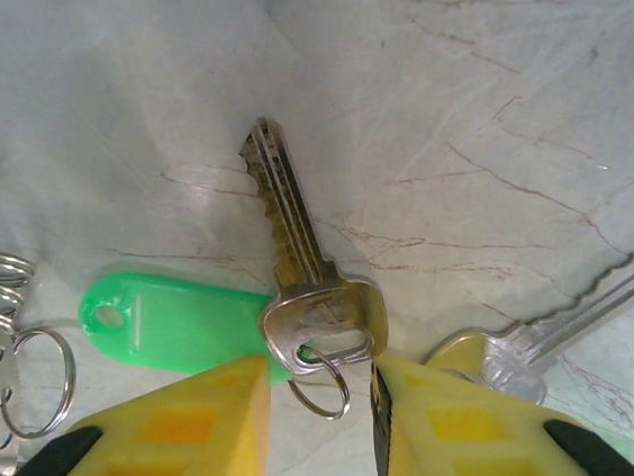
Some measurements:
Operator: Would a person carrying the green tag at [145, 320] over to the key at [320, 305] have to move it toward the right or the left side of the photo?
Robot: Right.
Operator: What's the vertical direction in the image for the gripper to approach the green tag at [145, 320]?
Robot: Up.
